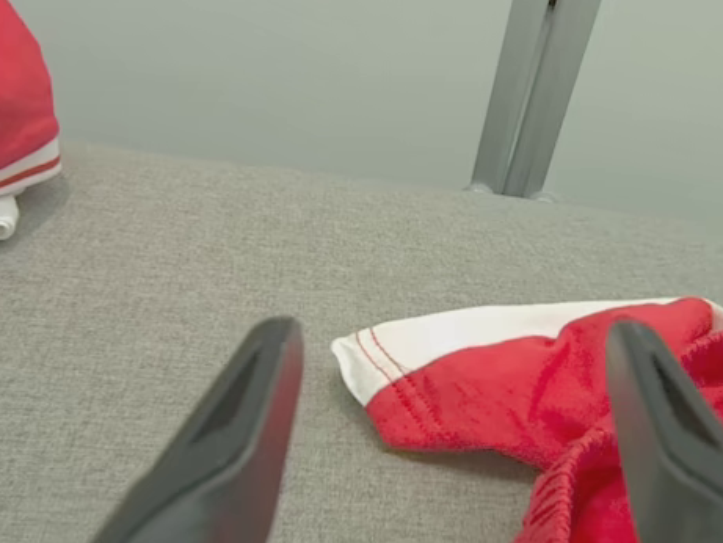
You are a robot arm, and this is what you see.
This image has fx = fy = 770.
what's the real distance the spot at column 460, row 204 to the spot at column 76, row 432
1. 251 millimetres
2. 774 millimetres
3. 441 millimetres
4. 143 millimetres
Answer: 1.
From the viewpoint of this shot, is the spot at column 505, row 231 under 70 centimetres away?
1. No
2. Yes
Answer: 2.
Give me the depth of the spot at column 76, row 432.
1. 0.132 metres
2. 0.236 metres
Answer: 2.
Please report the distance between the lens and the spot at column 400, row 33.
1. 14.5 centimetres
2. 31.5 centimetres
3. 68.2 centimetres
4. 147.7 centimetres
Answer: 3.
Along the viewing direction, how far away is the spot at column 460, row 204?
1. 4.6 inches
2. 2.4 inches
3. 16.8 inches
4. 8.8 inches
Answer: 3.
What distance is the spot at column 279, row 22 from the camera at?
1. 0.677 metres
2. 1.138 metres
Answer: 1.
